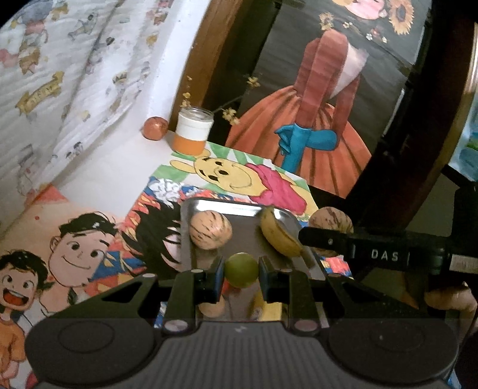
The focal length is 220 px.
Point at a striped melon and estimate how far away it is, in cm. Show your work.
Pixel: (209, 229)
Edges: (189, 230), (231, 230)
Span in pixels = 231 − 189 = 42 px
Physical span ≈ 5.4 cm
Distance from the camera = focal length × physical span / span in pixels = 220 × 5.4 / 42 = 28.3 cm
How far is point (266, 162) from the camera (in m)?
0.621
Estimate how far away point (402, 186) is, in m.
0.759
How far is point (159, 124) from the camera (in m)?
0.501
